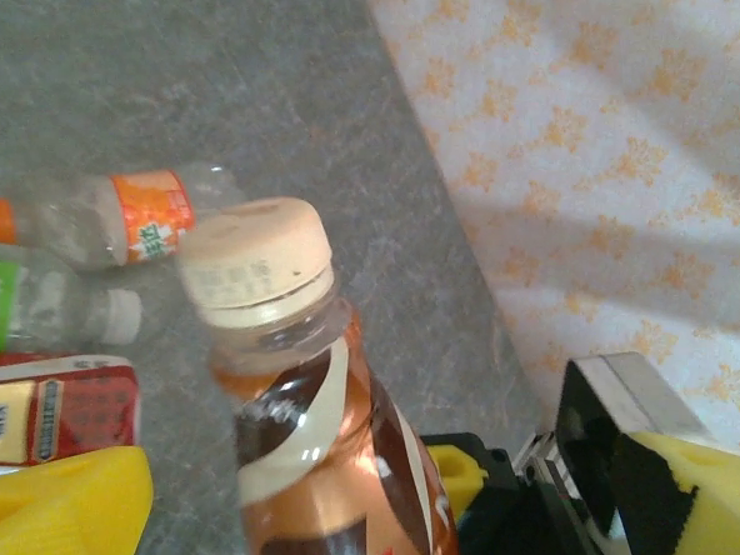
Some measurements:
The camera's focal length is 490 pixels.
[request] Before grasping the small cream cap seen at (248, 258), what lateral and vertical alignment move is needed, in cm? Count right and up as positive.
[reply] [-2.8, 3.0]
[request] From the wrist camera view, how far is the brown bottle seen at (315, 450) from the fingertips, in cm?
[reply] 2.5
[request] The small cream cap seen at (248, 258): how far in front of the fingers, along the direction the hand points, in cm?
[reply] 2.6
